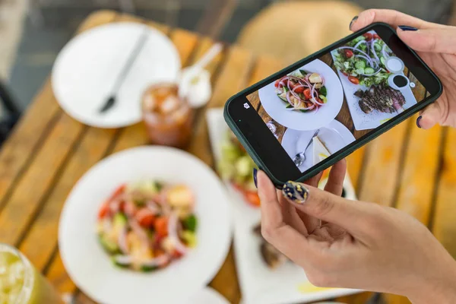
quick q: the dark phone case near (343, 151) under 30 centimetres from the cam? no
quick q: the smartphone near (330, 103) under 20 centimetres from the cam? no
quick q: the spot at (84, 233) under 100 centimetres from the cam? yes
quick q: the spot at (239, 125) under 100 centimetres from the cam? yes
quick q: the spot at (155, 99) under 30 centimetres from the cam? no
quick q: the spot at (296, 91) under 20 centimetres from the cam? no
